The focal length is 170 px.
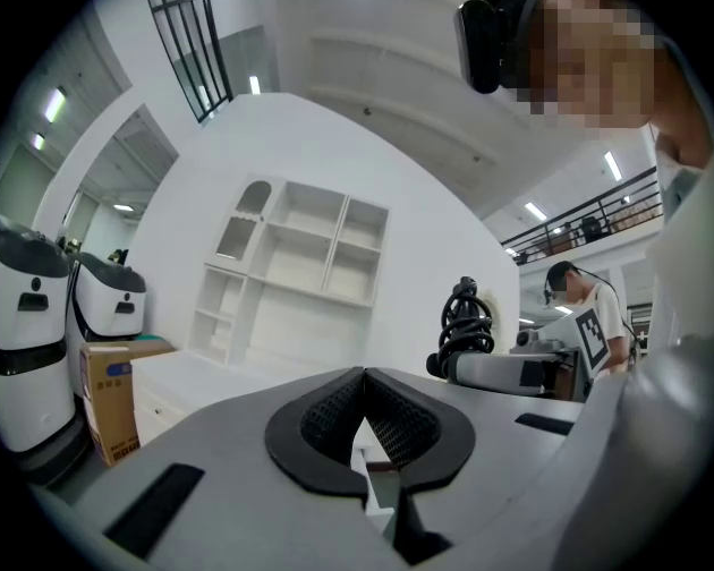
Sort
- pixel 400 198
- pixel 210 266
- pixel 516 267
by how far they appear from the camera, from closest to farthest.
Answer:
pixel 210 266 → pixel 400 198 → pixel 516 267

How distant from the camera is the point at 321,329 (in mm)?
1122

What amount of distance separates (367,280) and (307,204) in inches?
28.44

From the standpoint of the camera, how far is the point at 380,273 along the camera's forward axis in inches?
44.40

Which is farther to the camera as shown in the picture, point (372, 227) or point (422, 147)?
point (422, 147)

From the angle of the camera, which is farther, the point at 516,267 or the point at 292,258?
the point at 516,267

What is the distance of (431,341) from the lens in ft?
4.288

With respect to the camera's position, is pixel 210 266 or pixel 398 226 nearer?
pixel 210 266

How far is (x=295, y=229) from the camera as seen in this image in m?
1.001

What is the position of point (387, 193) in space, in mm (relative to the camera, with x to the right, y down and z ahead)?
(261, -811, 1377)

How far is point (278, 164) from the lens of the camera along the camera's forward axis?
3.796 ft

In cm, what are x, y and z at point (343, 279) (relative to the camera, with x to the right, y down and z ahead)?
(-9.1, -4.4, 119.2)

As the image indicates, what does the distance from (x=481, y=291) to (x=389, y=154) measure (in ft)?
5.535

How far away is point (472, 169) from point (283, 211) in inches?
198.47

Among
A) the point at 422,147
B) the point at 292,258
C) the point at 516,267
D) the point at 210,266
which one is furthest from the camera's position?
the point at 422,147

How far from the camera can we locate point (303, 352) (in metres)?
1.067

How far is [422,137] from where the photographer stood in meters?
3.380

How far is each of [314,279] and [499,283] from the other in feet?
6.603

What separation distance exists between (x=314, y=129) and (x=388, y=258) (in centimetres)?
148.3

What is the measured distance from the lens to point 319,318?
1.130 m

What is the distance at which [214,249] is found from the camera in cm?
79.9

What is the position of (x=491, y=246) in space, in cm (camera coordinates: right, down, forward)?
(158.8, -46.8, 168.7)

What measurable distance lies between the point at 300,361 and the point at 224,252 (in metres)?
0.819
